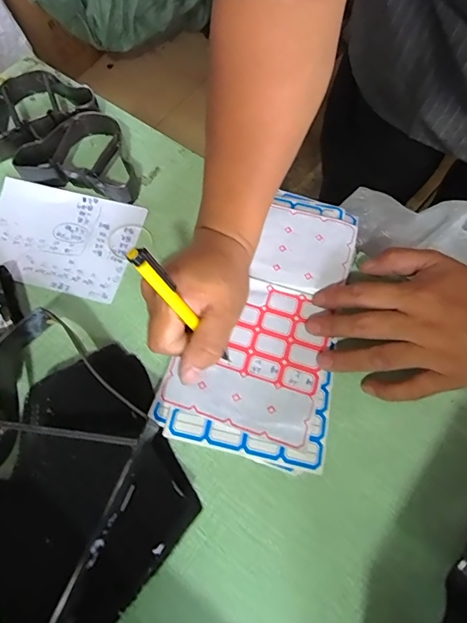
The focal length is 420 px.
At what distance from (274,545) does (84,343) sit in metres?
0.208

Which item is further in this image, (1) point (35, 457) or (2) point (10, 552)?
(1) point (35, 457)

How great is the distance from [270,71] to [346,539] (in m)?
0.323

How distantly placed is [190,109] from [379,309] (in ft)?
3.865

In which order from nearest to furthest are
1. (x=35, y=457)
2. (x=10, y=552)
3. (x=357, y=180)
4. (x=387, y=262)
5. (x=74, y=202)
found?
1. (x=10, y=552)
2. (x=35, y=457)
3. (x=387, y=262)
4. (x=74, y=202)
5. (x=357, y=180)

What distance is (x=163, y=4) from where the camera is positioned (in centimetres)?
118.8

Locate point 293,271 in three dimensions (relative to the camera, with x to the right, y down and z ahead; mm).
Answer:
(52, -37, 367)

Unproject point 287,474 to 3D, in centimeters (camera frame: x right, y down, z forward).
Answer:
(3.9, 11.6, 32.5)

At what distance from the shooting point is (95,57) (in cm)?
144.3

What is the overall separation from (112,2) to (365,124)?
97.7 cm

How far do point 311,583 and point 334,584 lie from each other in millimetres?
14

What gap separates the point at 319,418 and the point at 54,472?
0.194 metres

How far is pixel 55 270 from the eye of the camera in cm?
38.4

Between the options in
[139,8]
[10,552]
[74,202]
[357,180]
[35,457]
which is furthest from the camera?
[139,8]

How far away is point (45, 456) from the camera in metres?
0.311

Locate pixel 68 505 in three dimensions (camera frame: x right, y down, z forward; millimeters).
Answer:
(-112, 128, 299)

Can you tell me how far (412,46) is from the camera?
1.349 ft

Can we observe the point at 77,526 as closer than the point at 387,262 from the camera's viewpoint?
Yes

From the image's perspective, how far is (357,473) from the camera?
0.321 metres

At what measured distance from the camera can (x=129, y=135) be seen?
436mm

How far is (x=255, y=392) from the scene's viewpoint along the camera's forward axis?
0.339m

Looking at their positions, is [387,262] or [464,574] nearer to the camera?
[464,574]

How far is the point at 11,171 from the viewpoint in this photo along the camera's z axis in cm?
42.2
